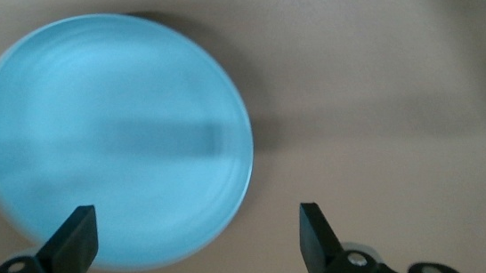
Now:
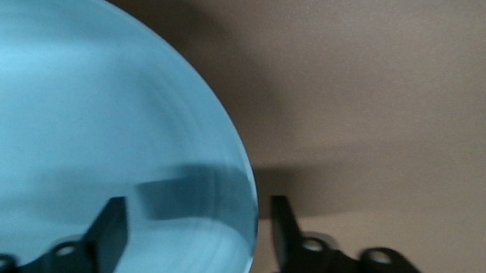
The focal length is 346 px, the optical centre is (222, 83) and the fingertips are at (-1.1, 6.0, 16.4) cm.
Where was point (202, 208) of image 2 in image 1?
[220, 145]
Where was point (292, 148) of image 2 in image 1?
[274, 107]
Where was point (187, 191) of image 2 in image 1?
[212, 133]
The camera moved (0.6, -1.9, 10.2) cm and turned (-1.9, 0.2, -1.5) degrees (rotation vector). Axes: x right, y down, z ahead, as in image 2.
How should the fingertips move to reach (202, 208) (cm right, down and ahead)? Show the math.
In image 1: (220, 145)
Lens distortion: small
Without the rotation = (220, 145) rotated by (1.9, -0.2, 1.5) degrees = (217, 133)
Shift in y = 133 - 208 = -75 px
Pixels from centre = 133 - 83 = 50 px
Depth = (focal length * move down - pixels from centre * move ahead) / shift = (346 * (-1.9) - 50 * 10.2) / (-75) = (-657.4 - 510) / (-75) = -1167.4 / (-75) = 15.6 cm
Right of the camera = (x - centre x) * depth / focal length = (202 - 222) * 15.6 / 346 = -0.9 cm
Down from the camera = (y - centre y) * depth / focal length = (208 - 83) * 15.6 / 346 = 5.6 cm
From the fingertips = (right, down, depth) - fingertips = (-0.9, 5.6, 15.6) - (-1.1, 6.0, 16.4) = (0.2, -0.4, -0.8) cm
Between the fingers? yes
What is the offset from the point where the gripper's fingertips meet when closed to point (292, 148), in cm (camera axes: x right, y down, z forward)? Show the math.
In image 1: (274, 107)
Lens distortion: small
Without the rotation = (274, 107) rotated by (1.9, -0.2, 1.5) degrees = (272, 97)
Shift in y = 97 - 148 = -51 px
Pixels from centre = 97 - 83 = 14 px
Depth = (focal length * move down - pixels from centre * move ahead) / shift = (346 * (-1.9) - 14 * 10.2) / (-51) = (-657.4 - 142.8) / (-51) = -800.2 / (-51) = 15.7 cm
Right of the camera = (x - centre x) * depth / focal length = (292 - 222) * 15.7 / 346 = 3.2 cm
Down from the camera = (y - centre y) * depth / focal length = (148 - 83) * 15.7 / 346 = 2.9 cm
From the fingertips = (right, down, depth) - fingertips = (3.2, 2.9, 15.7) - (-1.1, 6.0, 16.4) = (4.3, -3.1, -0.7) cm
Between the fingers? no
